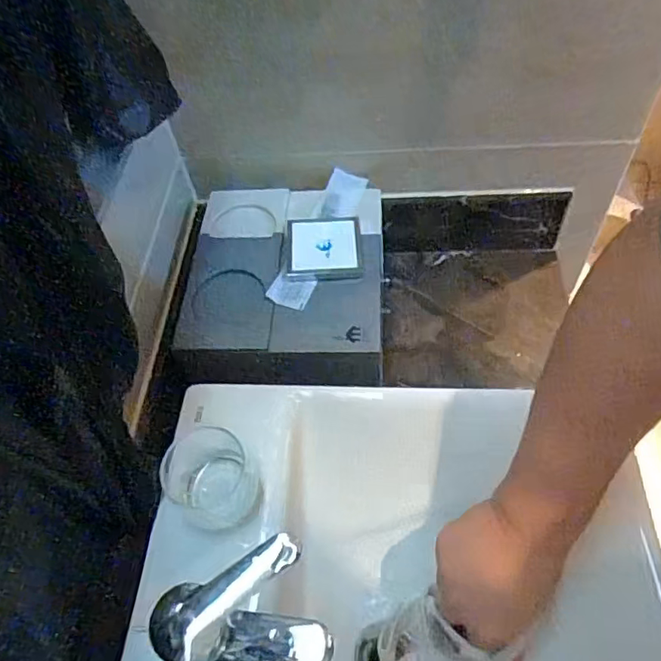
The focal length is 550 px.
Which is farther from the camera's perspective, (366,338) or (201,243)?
(201,243)

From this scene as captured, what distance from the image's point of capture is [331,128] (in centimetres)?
67.6

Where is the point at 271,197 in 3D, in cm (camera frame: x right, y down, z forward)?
(-7.6, -17.3, 71.2)

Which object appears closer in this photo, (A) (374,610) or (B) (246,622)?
(B) (246,622)

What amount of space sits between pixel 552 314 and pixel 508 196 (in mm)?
176

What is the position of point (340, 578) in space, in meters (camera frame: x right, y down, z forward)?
(0.010, 0.243, 0.534)

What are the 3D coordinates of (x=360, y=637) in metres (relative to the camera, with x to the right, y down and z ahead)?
(0.028, 0.291, 0.517)

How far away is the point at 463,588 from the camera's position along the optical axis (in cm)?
41.5

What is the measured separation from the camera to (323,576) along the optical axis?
1.748ft

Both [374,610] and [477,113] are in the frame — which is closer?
[374,610]

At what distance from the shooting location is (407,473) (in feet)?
1.818

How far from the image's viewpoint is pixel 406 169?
73.2 centimetres

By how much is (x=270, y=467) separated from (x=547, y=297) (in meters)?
0.494

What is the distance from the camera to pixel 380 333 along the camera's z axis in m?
0.592

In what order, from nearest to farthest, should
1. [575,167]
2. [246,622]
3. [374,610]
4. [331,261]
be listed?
1. [246,622]
2. [374,610]
3. [331,261]
4. [575,167]

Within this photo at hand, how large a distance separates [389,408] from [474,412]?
85 millimetres

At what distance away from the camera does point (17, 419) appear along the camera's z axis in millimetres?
586

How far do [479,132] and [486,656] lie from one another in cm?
58.7

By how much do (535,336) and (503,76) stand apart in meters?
0.332

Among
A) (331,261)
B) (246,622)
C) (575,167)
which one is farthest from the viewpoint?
(575,167)

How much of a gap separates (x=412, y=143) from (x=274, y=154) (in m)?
0.178

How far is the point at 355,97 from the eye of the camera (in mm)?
645

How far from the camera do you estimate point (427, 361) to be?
0.736m
